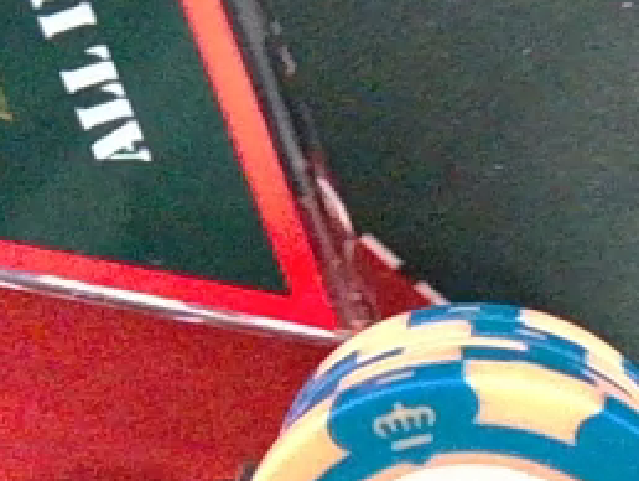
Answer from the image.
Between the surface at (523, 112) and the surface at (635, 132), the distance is 1 centimetre.
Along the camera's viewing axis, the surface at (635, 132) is 9 centimetres out.
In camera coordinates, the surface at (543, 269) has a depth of 10 centimetres.
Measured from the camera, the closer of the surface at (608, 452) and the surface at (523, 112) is the surface at (608, 452).
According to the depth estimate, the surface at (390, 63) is 9 centimetres from the camera.
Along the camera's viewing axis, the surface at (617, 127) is 9 centimetres out.
